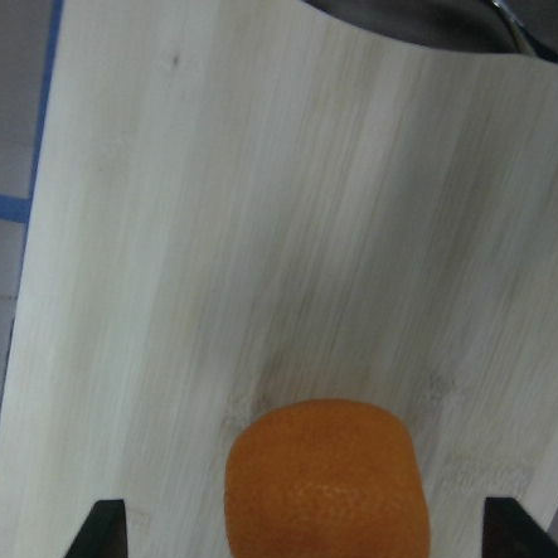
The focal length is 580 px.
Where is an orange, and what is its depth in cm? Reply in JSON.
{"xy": [326, 498], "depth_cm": 18.1}
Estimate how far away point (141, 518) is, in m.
0.259
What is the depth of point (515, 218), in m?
0.222
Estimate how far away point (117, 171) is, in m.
0.223
